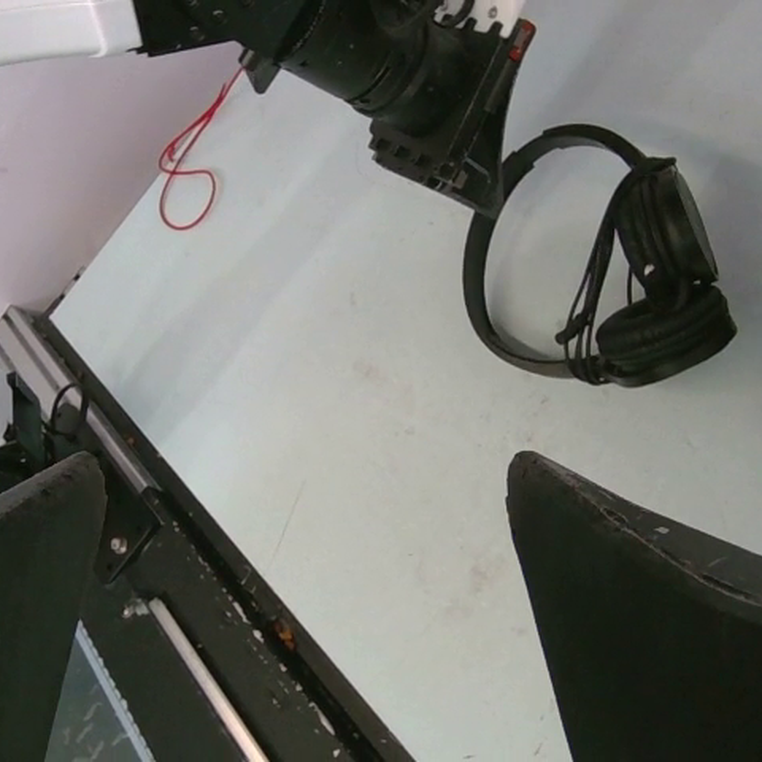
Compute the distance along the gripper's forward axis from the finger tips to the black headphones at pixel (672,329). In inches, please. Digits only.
6.7
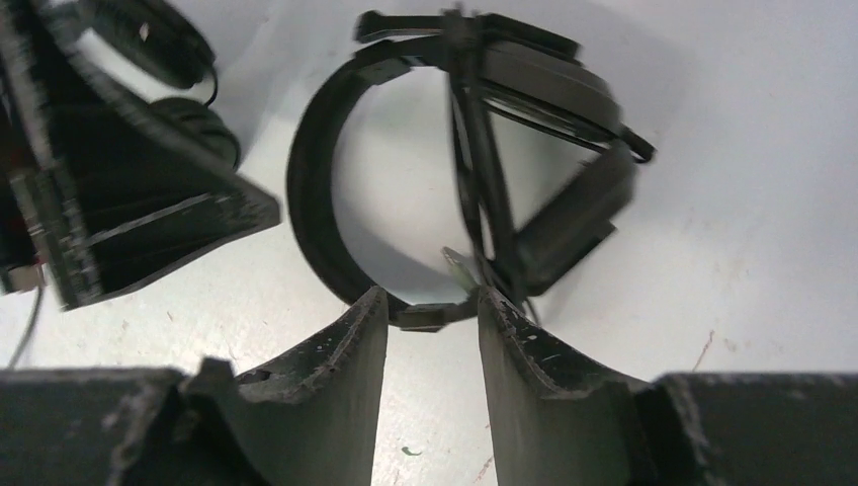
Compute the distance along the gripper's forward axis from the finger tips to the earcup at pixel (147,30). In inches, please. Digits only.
6.2
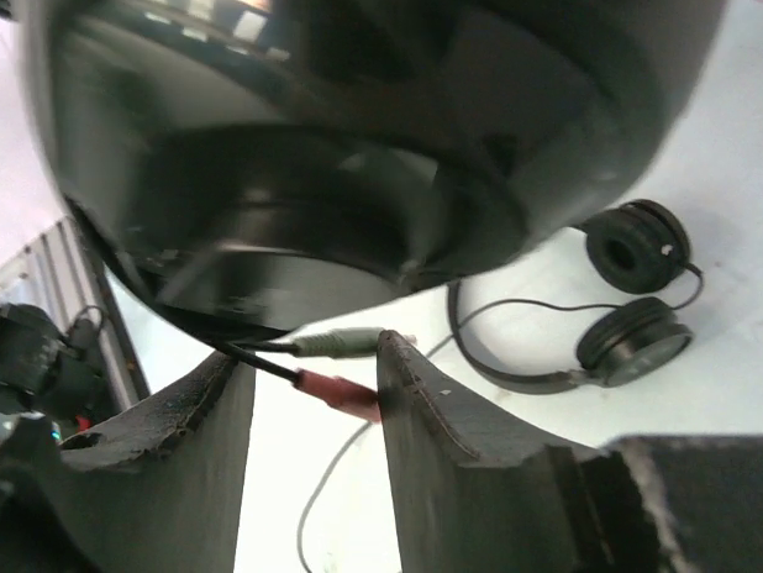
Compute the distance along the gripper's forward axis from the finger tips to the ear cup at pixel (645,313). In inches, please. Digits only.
4.6
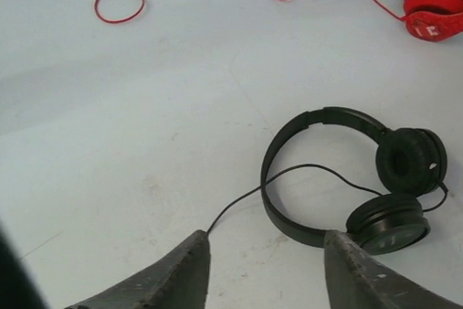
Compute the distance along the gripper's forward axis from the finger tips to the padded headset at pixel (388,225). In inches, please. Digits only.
4.1
